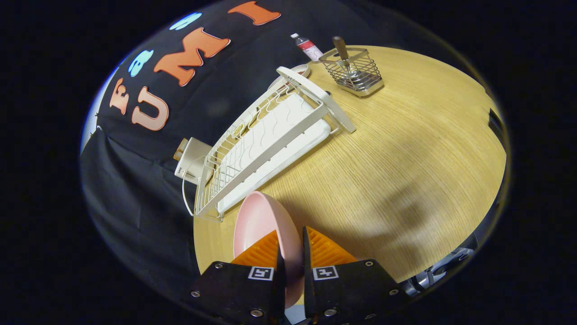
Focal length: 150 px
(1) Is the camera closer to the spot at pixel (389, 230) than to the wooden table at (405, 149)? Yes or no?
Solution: yes
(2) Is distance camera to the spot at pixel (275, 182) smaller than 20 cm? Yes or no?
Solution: no
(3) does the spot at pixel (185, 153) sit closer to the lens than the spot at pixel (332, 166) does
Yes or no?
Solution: no
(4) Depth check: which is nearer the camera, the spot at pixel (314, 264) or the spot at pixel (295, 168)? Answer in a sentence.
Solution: Checking the spot at pixel (314, 264) against the spot at pixel (295, 168), the one with less depth is the spot at pixel (314, 264).
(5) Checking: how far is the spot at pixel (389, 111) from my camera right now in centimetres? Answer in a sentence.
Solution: Looking through the camera, the spot at pixel (389, 111) is about 18.3 cm away.
